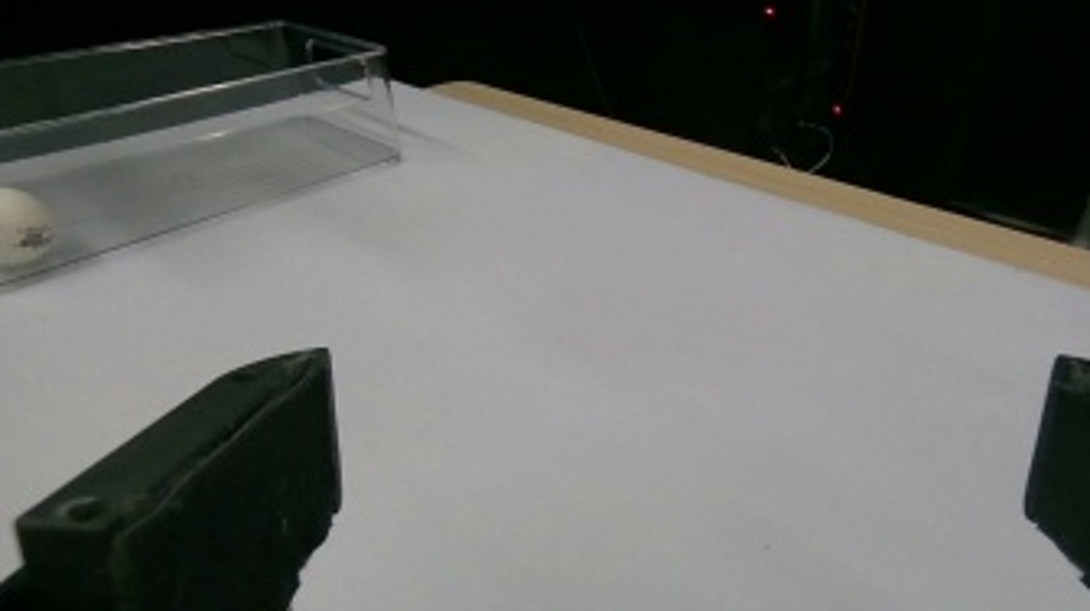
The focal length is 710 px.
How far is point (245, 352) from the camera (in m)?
0.319
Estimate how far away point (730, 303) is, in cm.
35.3
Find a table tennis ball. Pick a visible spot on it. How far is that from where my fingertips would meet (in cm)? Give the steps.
Where the fingertips would meet: at (666, 359), depth ≈ 11.2 cm
Table tennis ball: at (1, 219), depth ≈ 35.9 cm
Forward = object depth - fingertip depth = 35.9 - 11.2 = 24.7 cm
Right of the fingertips ≈ -32.1 cm
Down from the fingertips ≈ -5.7 cm
Distance = √(forward² + right² + down²) = √(24.7² + (-32.1)² + (-5.7)²) = 40.9 cm
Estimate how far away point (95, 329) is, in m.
0.338
